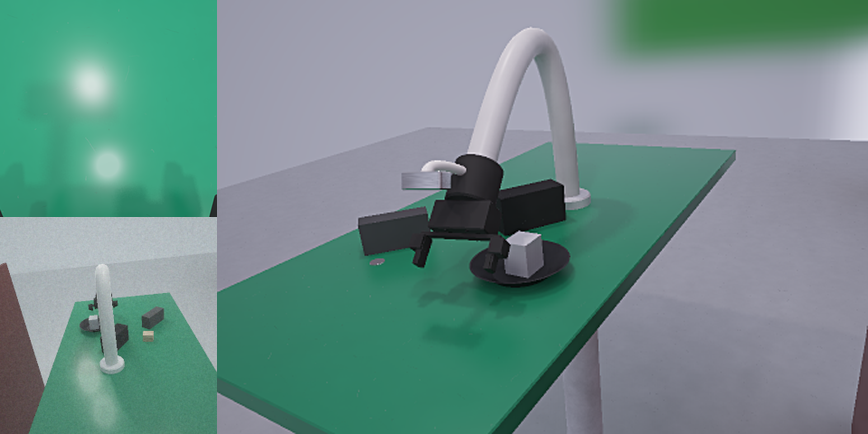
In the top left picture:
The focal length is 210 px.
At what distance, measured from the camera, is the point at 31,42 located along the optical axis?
20.8cm

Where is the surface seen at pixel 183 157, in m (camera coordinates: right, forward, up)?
(0.058, 0.158, -0.038)

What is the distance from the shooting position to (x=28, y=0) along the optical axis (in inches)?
8.91

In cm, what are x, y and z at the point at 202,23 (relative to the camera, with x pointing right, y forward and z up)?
(9.0, 19.7, 8.1)

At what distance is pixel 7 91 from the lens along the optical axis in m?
0.192

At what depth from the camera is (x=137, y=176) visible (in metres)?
0.157

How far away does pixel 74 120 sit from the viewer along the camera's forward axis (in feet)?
0.580

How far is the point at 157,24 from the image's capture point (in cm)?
20.1

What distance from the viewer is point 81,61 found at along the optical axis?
0.641 ft

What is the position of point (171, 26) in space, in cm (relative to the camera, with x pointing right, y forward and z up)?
(6.0, 19.9, 7.8)

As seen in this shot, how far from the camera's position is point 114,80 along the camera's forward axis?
0.186 m

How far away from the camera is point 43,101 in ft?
0.609

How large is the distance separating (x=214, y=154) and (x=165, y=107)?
0.051 m
